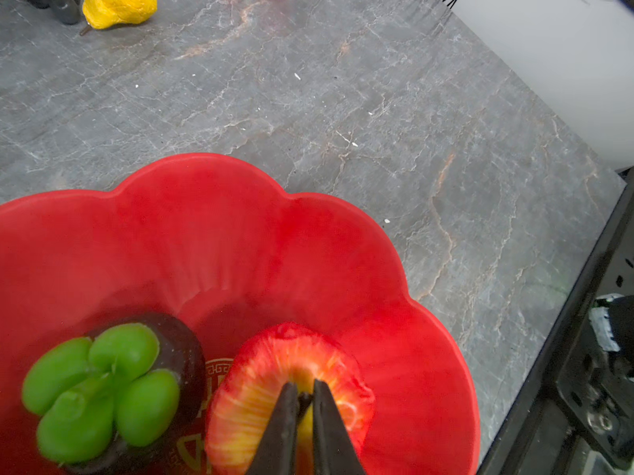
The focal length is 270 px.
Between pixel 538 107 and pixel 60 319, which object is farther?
pixel 538 107

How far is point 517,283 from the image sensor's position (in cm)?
25.1

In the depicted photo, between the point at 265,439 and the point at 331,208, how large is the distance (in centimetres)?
11.6

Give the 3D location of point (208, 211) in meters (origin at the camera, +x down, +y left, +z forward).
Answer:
(-0.014, 0.064, 0.154)

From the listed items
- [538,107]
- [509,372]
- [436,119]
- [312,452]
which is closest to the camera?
[312,452]

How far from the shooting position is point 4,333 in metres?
0.108

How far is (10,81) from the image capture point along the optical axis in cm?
18.1

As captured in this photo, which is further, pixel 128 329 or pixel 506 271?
pixel 506 271

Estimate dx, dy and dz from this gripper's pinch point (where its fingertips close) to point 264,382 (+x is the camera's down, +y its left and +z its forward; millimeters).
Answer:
(-2, 15, 5)

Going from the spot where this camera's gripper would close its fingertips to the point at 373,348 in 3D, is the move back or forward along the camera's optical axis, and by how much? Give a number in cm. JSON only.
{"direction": "forward", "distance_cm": 7.0}

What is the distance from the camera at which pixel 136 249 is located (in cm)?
14.1

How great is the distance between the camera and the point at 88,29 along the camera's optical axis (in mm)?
215

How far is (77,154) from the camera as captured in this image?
0.176 m

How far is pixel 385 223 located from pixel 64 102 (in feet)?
0.851

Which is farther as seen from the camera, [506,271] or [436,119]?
[436,119]

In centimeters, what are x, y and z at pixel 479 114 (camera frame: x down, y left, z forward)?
(-14.3, -20.2, 34.2)

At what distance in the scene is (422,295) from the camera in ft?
0.707

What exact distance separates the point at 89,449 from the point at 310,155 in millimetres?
214

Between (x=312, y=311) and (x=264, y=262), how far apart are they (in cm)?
4.4

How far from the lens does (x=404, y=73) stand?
0.329 metres

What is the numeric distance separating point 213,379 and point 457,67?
0.441m

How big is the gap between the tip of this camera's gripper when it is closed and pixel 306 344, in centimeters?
1.8

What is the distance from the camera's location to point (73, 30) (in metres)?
0.212

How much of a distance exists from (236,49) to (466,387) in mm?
314

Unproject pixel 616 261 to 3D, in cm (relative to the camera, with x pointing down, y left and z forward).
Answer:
(2.3, -30.4, 28.3)

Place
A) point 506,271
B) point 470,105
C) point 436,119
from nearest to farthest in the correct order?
point 506,271 → point 436,119 → point 470,105

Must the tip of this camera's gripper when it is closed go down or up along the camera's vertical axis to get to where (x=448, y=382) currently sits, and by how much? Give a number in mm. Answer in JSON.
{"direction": "down", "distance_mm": 21}
